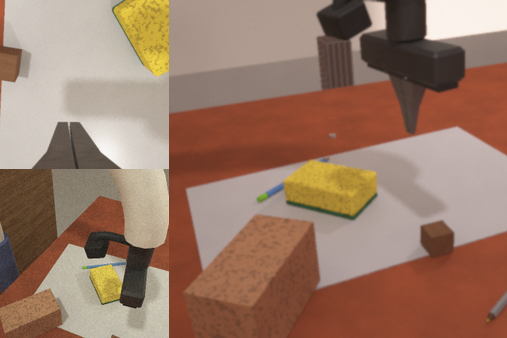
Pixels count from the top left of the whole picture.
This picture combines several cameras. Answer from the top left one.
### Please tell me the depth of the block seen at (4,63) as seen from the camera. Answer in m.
0.206 m

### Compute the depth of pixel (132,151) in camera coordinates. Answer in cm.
28.3 cm

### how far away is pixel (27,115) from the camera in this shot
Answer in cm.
25.5 cm

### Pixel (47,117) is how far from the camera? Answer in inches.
10.2 in

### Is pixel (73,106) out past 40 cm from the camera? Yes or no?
no

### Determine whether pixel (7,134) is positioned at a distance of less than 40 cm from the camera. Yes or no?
yes

